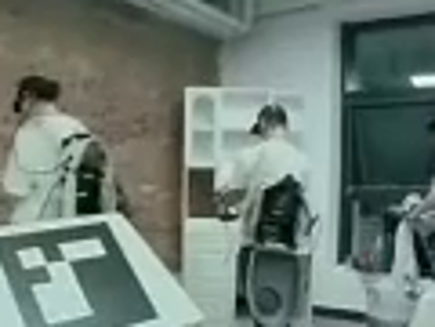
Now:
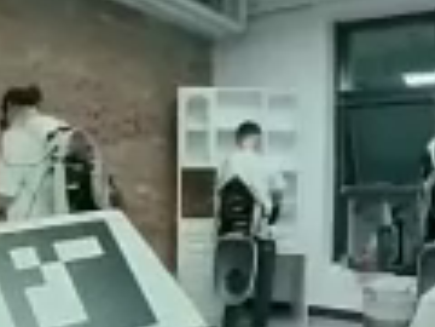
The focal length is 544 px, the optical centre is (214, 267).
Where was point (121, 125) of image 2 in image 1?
[128, 124]
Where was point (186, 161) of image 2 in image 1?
[192, 161]
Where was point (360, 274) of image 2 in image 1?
[365, 275]
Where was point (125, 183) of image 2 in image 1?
[130, 183]
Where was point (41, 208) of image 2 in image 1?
[50, 213]
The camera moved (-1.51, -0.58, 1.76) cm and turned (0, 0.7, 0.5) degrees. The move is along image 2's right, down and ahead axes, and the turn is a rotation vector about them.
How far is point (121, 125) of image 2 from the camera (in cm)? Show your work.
In image 1: (128, 124)
Lens distortion: small
Corrected for the turn = (128, 124) rotated by (0, -0.7, -0.5) degrees = (120, 124)
Shift in x = 120 - 121 = -1 px, too small to triangulate
Depth by eye ≈ 406.9 cm
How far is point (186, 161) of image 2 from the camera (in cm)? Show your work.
In image 1: (192, 161)
Lens distortion: small
Corrected for the turn = (192, 161) rotated by (0, -0.7, -0.5) degrees = (184, 161)
Shift in x = 184 - 186 = -2 px, too small to triangulate
Depth by eye ≈ 434.4 cm
